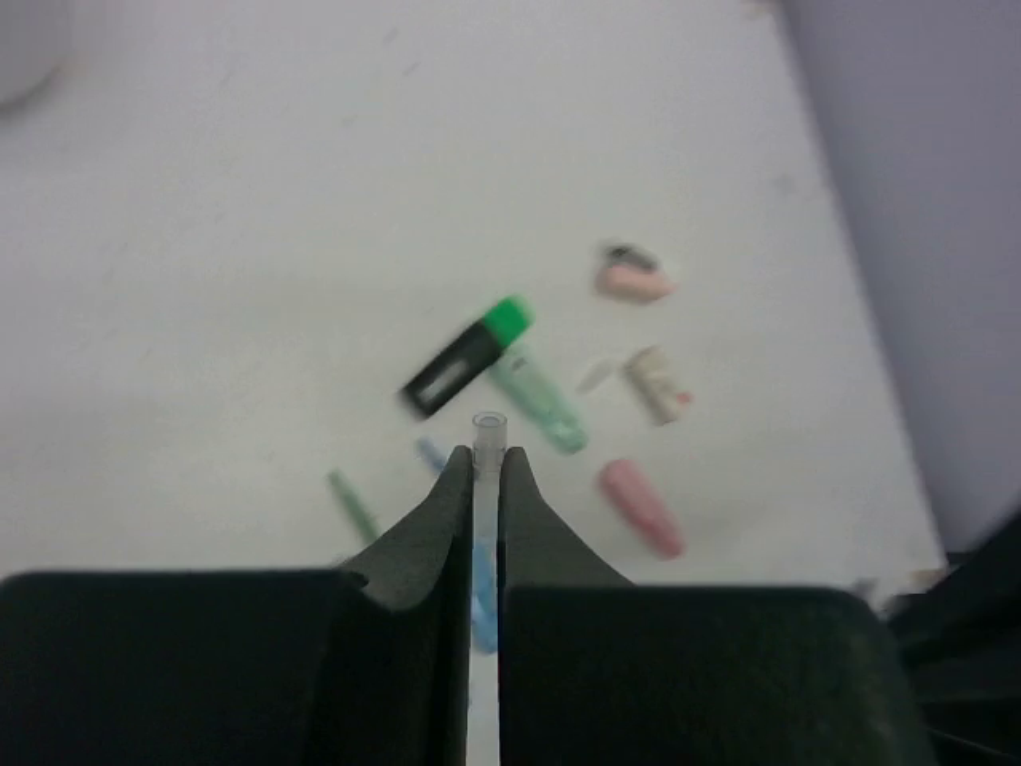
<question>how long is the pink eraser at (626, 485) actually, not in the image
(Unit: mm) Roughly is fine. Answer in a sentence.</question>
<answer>The length of the pink eraser at (626, 485) is about 89 millimeters.</answer>
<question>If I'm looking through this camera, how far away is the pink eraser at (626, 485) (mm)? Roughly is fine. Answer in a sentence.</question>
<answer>From the look of it, the pink eraser at (626, 485) is 460 millimeters from the camera.</answer>
